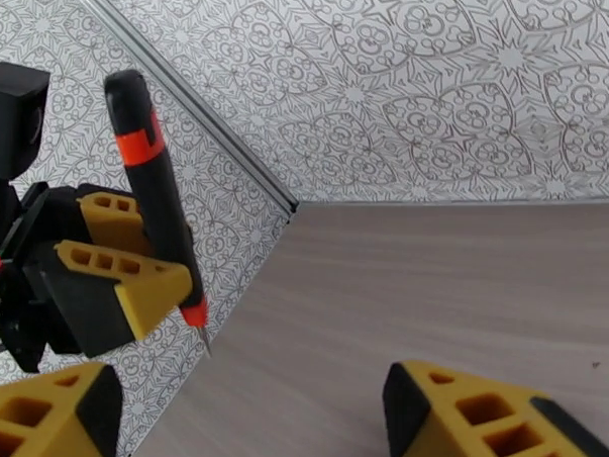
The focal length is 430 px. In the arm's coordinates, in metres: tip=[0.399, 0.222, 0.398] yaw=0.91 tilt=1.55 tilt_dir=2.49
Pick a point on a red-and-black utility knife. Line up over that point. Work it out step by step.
Red-and-black utility knife: pixel (136, 127)
Going straight down, the gripper lands: below the image
Error right in the image ≈ -0.018 m
Error up in the image ≈ 0.088 m
Image right, in the arm's axes = (cos(yaw), sin(yaw)) = (cos(0.91), sin(0.91)) = (0.614, 0.790)
Image up, in the arm's axes = (-sin(yaw), cos(yaw)) = (-0.790, 0.614)
Move = error right × image right + error up × image up = -0.018 × (0.614, 0.790) + 0.088 × (-0.790, 0.614) = (-0.081, 0.040) m
New position = tip + move = (0.399, 0.222) + (-0.081, 0.040) = (0.318, 0.262) m
Distance to move = √((-0.081)² + 0.040²) = 0.090 m
Lined up before moving (within 0.02 m)? 0.090 ≥ 0.02, so no
